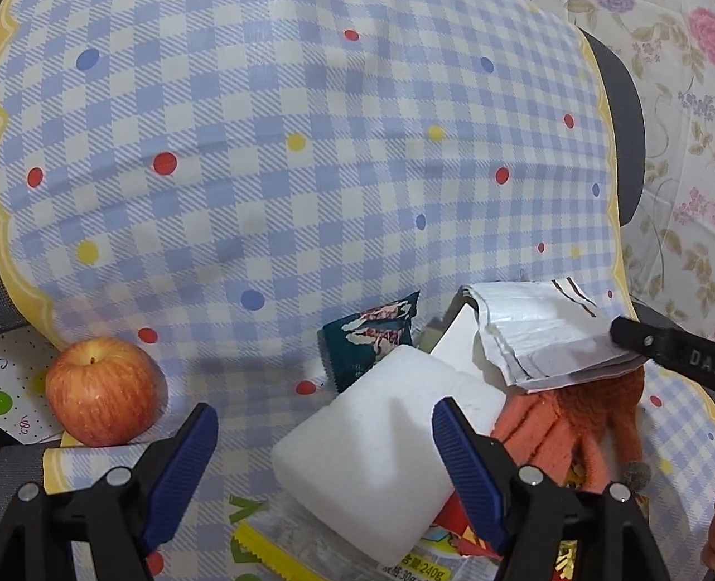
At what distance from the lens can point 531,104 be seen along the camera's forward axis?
252mm

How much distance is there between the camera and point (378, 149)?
207 millimetres

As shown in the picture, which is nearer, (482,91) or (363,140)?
(363,140)

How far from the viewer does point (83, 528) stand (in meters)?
0.046

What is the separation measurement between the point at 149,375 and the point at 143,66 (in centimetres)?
19.0

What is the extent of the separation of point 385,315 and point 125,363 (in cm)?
17.6

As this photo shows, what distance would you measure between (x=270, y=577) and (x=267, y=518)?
3.2cm

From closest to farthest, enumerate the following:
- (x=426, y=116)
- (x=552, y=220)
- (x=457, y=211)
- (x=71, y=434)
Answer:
(x=71, y=434)
(x=426, y=116)
(x=457, y=211)
(x=552, y=220)

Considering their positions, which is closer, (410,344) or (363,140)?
(363,140)

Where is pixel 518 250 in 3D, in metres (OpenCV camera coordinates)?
(0.150, -0.039, 0.294)

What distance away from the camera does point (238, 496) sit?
149 millimetres

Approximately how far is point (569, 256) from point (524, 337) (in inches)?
6.68

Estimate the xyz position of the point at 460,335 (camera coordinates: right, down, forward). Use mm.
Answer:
(68, 29, 219)

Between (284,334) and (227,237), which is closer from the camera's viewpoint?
(227,237)

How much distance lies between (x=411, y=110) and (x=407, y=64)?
0.036 m

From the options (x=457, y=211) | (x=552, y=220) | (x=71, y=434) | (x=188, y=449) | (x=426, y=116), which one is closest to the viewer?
(x=188, y=449)

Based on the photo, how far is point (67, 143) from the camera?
0.123 meters

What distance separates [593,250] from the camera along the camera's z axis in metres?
0.320

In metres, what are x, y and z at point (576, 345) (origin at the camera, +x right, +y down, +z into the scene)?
(0.146, 0.032, 0.192)

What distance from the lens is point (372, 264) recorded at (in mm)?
232

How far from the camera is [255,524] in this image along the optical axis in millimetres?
135

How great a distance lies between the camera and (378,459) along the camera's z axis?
0.414ft

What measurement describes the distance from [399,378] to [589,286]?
289 millimetres
